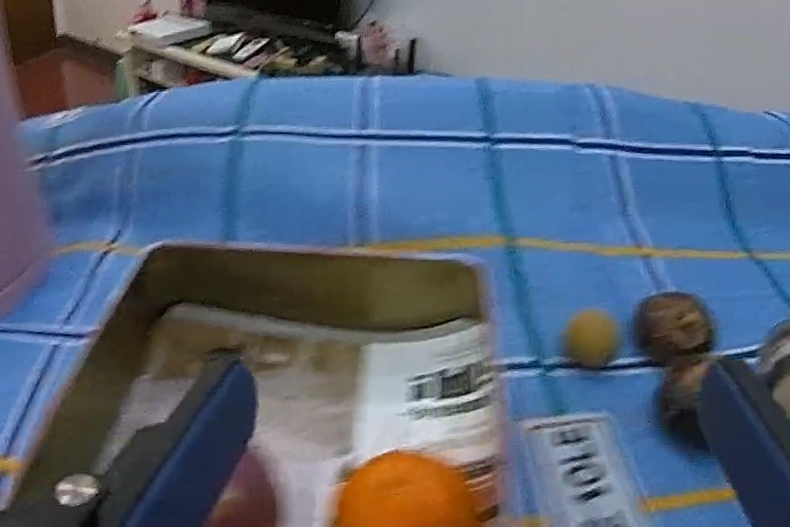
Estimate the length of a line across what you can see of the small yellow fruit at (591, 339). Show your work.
Physical size ≈ 2.7 cm
Endpoints: (591, 309), (591, 368)
Apparent size = 368 − 309 = 59 px
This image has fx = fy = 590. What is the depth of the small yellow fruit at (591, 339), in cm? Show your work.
Distance = focal length × physical size / apparent size = 590 × 2.7 / 59 = 27.0 cm
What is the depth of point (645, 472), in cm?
20.3
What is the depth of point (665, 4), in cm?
128.0
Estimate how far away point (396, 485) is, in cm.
15.4
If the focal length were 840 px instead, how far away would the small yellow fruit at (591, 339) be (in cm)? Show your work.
Distance = focal length × physical size / apparent size = 840 × 2.7 / 59 = 38.4 cm
